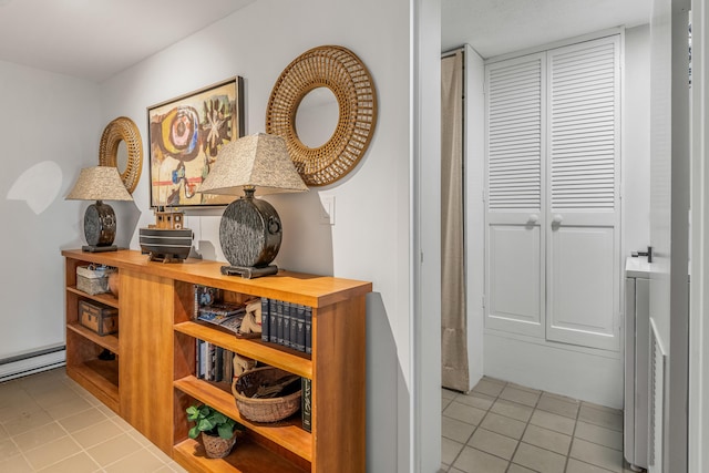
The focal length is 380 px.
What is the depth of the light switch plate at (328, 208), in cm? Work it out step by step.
Endpoints: (329, 194), (330, 224)
Real size: about 14.2 cm
Size in pixels = sqrt((330 - 329)^2 + (224 - 194)^2) = 30 px
Depth = focal length * real size / size in pixels = 380 * 14.2 / 30 = 179.9 cm
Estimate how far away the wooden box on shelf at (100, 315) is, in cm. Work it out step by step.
Endpoints: (78, 316), (118, 316)
Real size: about 28.1 cm
Size in pixels = 118 - 78 = 40 px
Depth = focal length * real size / size in pixels = 380 * 28.1 / 40 = 266.9 cm
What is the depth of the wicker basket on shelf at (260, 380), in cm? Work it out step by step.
Endpoints: (232, 394), (301, 394)
Real size: about 28.4 cm
Size in pixels = 301 - 232 = 69 px
Depth = focal length * real size / size in pixels = 380 * 28.4 / 69 = 156.4 cm
